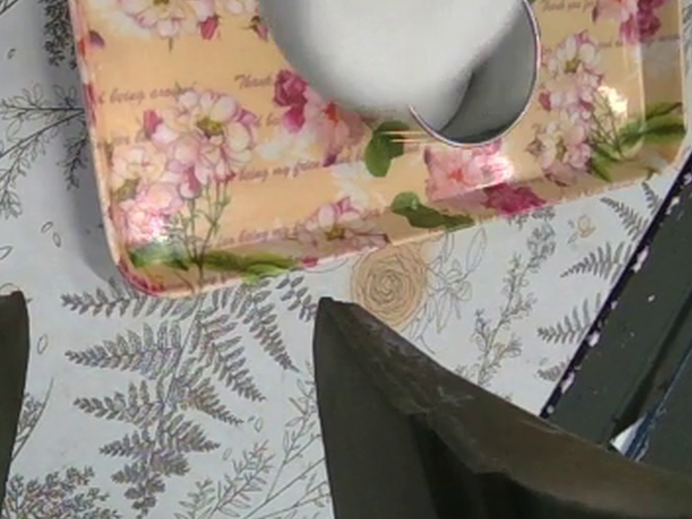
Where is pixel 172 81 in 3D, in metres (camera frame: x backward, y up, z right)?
(-0.291, 0.063, -0.062)

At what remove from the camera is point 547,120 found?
40.0cm

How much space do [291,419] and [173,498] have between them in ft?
0.186

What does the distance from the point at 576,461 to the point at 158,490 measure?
255mm

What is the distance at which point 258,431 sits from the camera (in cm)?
33.5

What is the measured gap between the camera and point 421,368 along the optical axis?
112mm

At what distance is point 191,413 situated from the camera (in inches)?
12.47

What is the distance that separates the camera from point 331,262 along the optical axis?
1.135 ft

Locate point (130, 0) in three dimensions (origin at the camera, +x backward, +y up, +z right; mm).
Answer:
(-279, 89, -74)

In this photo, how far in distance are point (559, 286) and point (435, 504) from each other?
35.0cm

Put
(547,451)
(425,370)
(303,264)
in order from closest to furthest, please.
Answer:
(547,451)
(425,370)
(303,264)

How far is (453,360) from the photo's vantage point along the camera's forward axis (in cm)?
39.0

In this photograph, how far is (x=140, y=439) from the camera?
1.003 ft

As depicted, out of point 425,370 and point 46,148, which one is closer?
point 425,370

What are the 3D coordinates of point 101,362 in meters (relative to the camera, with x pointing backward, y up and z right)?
(-0.293, -0.037, -0.087)

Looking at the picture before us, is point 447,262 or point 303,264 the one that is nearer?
point 303,264

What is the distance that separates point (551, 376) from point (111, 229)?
24.1cm

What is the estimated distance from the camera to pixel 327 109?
0.329 meters

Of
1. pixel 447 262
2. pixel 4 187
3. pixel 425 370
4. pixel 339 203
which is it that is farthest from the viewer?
pixel 447 262

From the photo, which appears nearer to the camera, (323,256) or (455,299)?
(323,256)

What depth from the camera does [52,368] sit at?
0.927 ft

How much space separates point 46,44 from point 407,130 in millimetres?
151

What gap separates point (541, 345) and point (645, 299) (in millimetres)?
73
